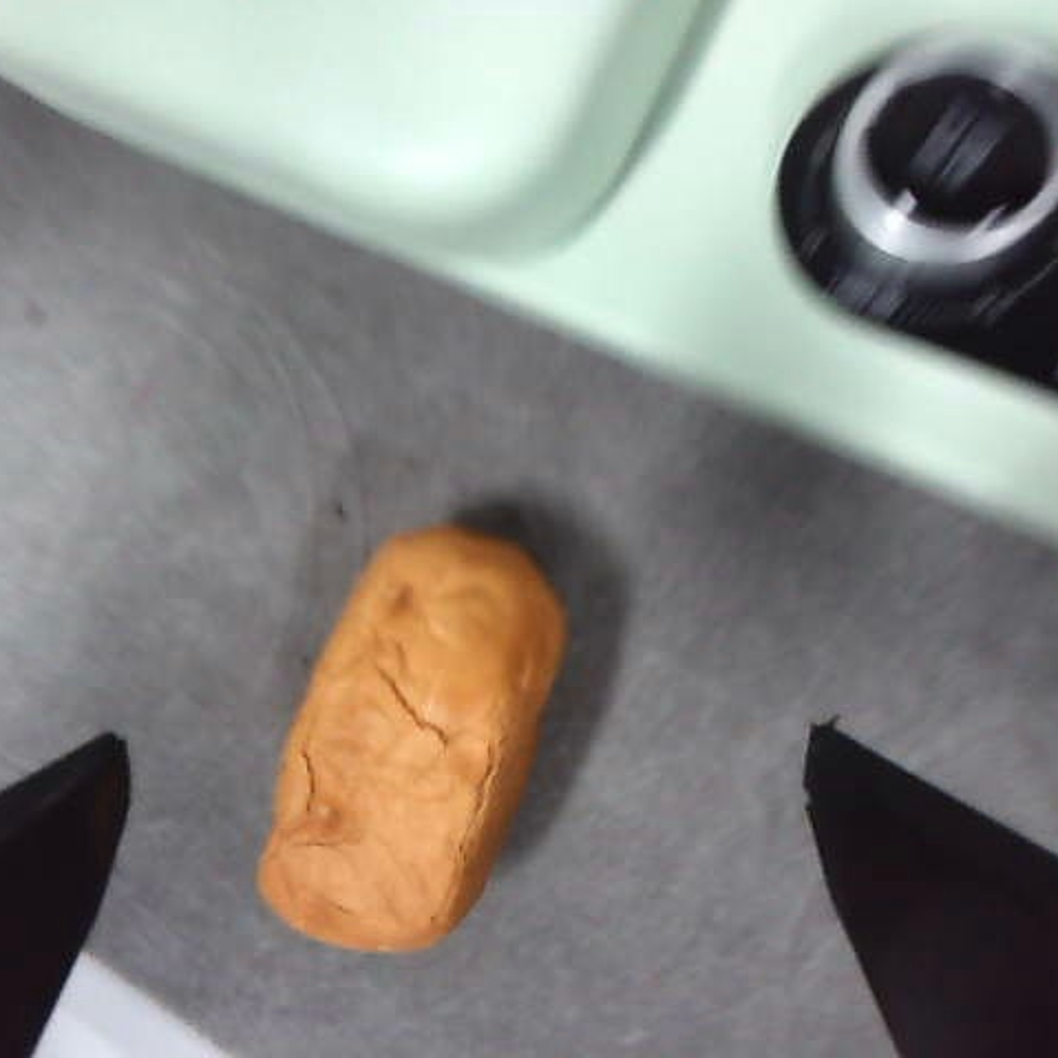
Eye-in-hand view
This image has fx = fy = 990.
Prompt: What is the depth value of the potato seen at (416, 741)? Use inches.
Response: Roughly 7.7 inches

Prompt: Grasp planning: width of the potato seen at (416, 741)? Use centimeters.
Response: Roughly 4.9 centimeters

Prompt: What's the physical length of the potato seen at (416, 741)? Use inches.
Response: Roughly 3.6 inches

